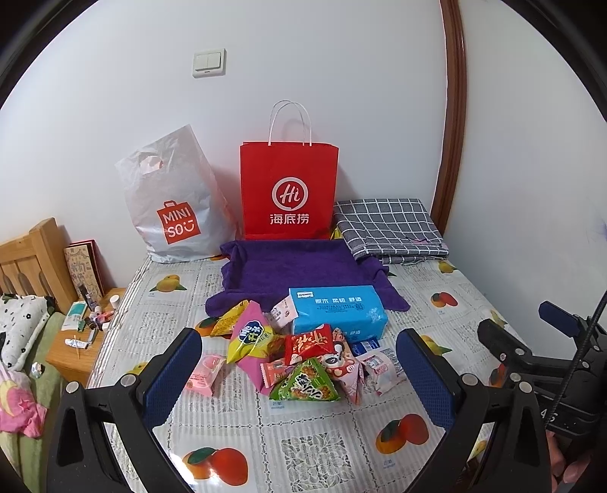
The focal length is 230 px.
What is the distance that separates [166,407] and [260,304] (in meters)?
0.34

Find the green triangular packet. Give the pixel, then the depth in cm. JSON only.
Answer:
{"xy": [305, 387], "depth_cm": 25.4}

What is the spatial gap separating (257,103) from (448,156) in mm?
646

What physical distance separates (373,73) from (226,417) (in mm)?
851

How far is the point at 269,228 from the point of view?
565 millimetres

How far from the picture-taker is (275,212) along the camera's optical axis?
54.3 centimetres

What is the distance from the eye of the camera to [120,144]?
45.4 centimetres

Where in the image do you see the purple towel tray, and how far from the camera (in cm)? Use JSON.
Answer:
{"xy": [292, 265], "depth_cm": 53.9}

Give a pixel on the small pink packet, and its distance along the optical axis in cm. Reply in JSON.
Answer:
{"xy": [205, 373], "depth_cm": 27.4}

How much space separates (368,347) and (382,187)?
542 mm

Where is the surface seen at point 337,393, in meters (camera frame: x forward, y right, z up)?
(0.255, 0.047, -0.161)

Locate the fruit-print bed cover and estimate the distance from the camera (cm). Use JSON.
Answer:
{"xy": [303, 451], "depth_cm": 21.3}

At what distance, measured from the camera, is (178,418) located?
8.87 inches

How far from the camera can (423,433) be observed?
0.724 ft

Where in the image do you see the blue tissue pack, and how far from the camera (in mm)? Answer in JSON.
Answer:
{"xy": [337, 314], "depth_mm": 342}

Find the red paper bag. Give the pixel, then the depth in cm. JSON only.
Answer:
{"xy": [289, 197], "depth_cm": 52.5}

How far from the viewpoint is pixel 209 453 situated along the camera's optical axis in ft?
0.64

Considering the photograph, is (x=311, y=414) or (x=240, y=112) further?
(x=240, y=112)

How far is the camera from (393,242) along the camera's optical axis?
57.2 centimetres

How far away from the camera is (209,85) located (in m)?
0.44

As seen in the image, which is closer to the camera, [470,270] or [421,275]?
[421,275]

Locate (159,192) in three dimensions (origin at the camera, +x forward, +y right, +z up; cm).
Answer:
(41.3, -29.5, 15.0)

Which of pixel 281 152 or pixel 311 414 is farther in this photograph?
pixel 281 152
